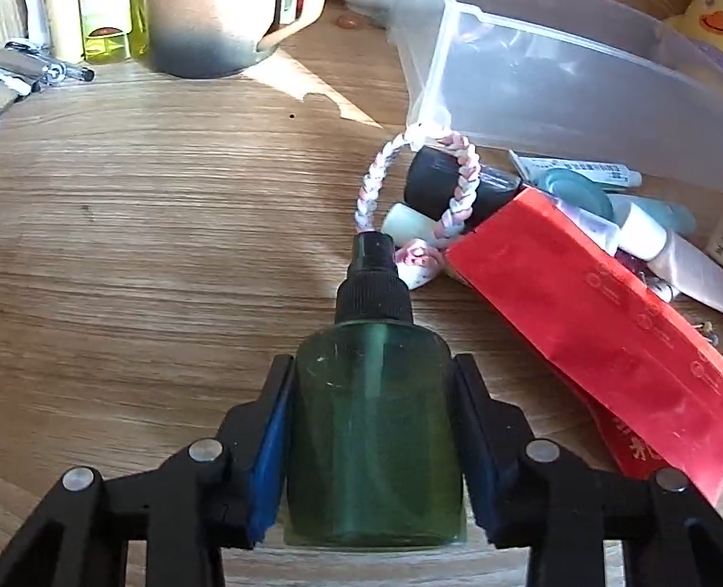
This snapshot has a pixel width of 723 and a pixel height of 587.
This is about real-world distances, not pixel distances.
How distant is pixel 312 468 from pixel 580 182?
0.585 ft

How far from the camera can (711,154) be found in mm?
214

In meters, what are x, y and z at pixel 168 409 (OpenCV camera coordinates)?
(-0.059, 0.036, 0.123)

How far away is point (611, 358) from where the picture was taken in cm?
11.9

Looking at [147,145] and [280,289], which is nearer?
[280,289]

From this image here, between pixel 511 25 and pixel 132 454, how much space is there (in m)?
0.212

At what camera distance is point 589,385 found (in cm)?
11.6

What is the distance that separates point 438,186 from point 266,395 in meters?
0.110

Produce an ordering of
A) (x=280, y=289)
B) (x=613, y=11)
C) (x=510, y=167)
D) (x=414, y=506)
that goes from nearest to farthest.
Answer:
1. (x=414, y=506)
2. (x=280, y=289)
3. (x=510, y=167)
4. (x=613, y=11)

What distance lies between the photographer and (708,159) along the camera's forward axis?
218mm

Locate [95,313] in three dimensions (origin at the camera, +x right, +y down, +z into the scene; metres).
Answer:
(-0.094, 0.009, 0.137)

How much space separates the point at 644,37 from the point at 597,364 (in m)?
0.349

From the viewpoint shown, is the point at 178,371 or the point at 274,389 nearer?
the point at 274,389

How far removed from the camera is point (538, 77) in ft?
0.587

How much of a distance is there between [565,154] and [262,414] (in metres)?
0.217

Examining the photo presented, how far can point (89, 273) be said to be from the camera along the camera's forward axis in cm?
14.6

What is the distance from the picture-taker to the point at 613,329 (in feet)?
0.407

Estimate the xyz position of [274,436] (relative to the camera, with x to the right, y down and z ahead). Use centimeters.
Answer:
(-1.7, 2.9, 8.4)

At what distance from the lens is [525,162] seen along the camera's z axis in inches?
8.05

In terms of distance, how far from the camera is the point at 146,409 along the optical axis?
0.121 meters

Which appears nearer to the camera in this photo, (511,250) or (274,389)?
(274,389)

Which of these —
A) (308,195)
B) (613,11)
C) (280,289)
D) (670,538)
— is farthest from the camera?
(613,11)

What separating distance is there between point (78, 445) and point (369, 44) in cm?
30.4
